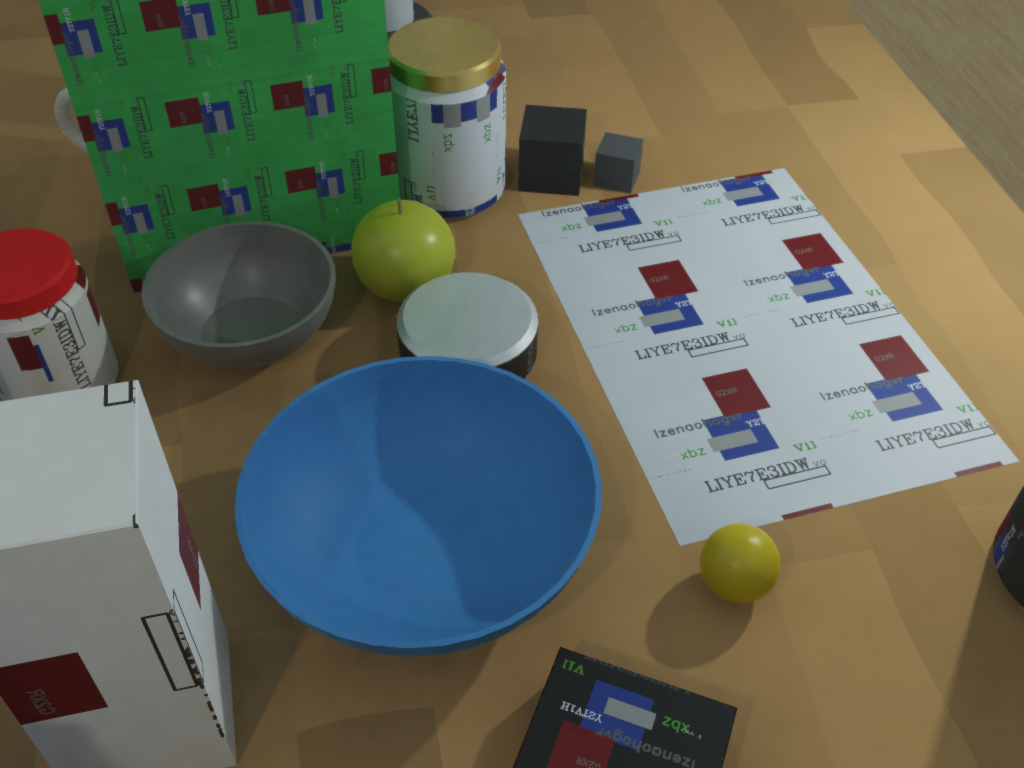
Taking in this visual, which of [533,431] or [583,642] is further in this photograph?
[533,431]

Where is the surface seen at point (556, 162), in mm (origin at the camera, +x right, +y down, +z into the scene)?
(32, -158, 760)

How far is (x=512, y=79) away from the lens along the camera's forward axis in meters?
0.888

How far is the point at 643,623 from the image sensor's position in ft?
1.757

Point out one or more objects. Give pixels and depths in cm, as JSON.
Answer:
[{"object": "block", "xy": [618, 162], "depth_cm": 76.6}, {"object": "bowl", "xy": [418, 505], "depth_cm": 57.9}]

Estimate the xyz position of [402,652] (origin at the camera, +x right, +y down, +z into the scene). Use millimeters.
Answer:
(-48, 118, 470)

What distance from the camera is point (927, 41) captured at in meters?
2.439

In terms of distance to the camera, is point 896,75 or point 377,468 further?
point 896,75

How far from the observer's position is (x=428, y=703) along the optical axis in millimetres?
504

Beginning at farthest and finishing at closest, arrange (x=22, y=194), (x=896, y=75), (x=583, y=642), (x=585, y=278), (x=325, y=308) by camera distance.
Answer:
(x=896, y=75), (x=22, y=194), (x=585, y=278), (x=325, y=308), (x=583, y=642)

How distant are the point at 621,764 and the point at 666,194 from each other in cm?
44.8

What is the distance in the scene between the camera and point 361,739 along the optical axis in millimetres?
492

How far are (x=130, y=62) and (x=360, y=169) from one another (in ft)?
0.510

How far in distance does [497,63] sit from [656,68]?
10.02 inches

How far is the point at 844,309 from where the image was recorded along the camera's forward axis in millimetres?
698

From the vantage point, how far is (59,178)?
0.786 m

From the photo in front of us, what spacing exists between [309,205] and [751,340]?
0.979 feet

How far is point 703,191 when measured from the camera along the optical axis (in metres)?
0.784
